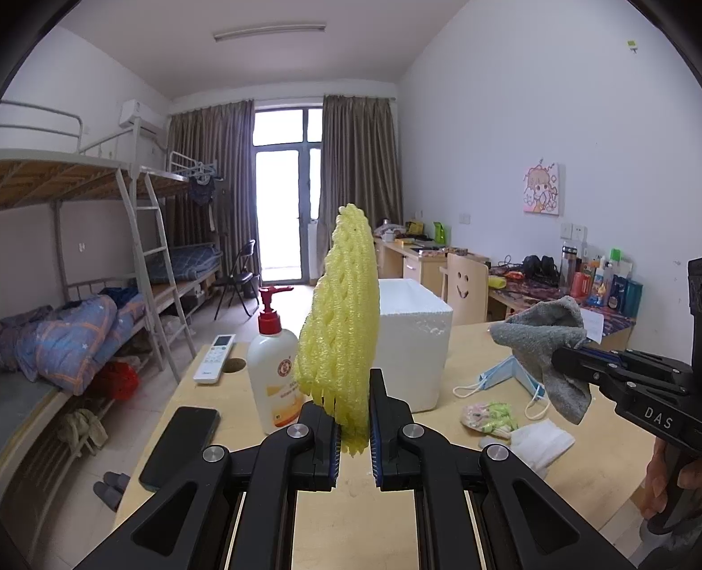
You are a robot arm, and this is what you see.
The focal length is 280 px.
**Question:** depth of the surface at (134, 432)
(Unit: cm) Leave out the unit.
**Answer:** 99.7

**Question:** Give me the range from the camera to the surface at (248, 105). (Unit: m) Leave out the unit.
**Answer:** 3.079

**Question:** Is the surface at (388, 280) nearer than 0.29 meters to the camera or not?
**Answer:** No

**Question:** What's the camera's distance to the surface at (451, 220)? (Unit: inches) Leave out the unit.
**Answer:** 95.1

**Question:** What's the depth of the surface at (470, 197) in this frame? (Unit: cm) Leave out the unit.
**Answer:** 204.9

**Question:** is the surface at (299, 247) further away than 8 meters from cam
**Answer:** No

